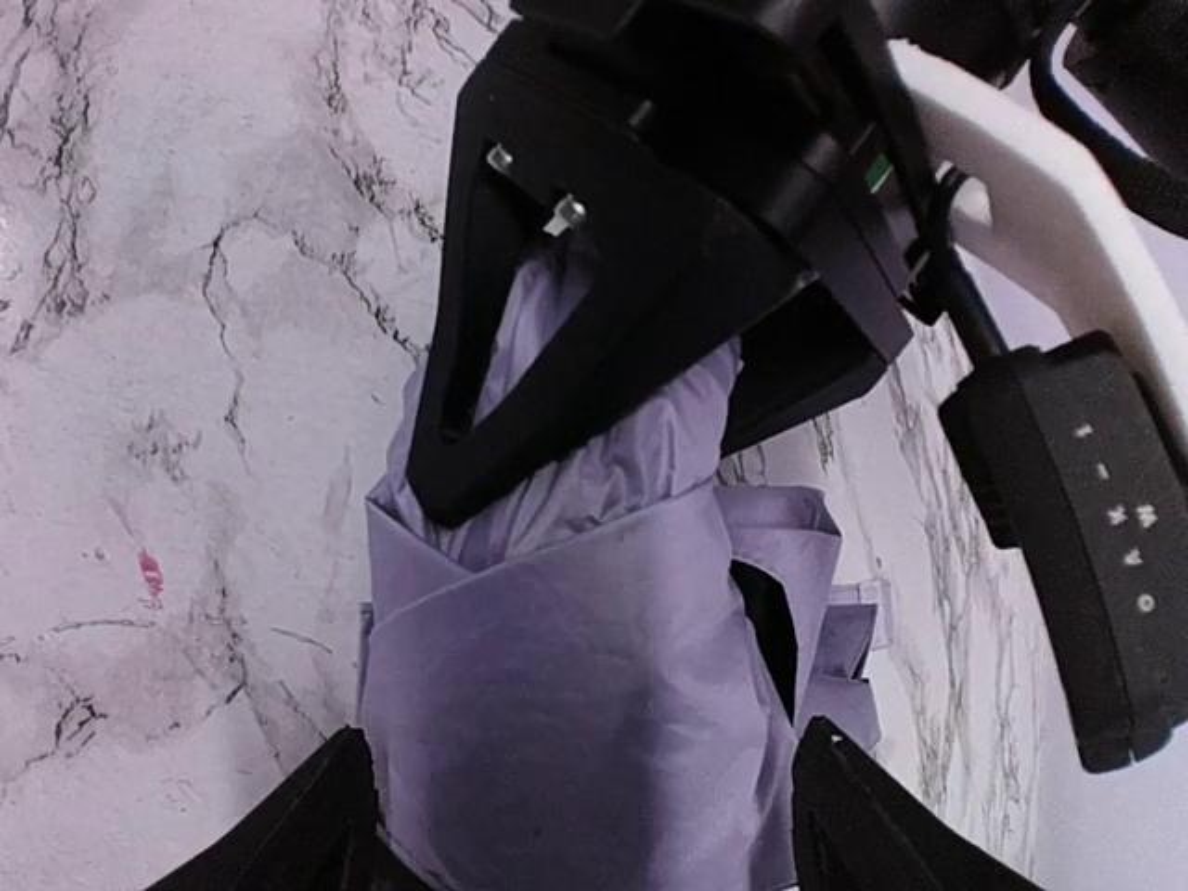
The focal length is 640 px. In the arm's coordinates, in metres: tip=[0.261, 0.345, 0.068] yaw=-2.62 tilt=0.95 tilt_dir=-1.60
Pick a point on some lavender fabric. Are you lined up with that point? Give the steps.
Lavender fabric: at (570, 713)
Where the gripper would land if lowered straight down: (585, 766)
Offset right in the picture ≈ -0.003 m
Offset up in the picture ≈ 0.010 m
Picture right, in the arm's axes = (cos(yaw), sin(yaw)) = (cos(-2.62), sin(-2.62)) = (-0.867, -0.498)
Picture up, in the arm's axes = (-sin(yaw), cos(yaw)) = (0.498, -0.867)
Move = offset right × picture right + offset up × picture up = -0.003 × (-0.867, -0.498) + 0.010 × (0.498, -0.867) = (0.008, -0.007) m
New position = tip + move = (0.261, 0.345) + (0.008, -0.007) = (0.269, 0.338) m
Distance to move = √(0.008² + (-0.007)²) = 0.011 m
Lined up (within 0.02 m)? 0.011 < 0.02, so yes
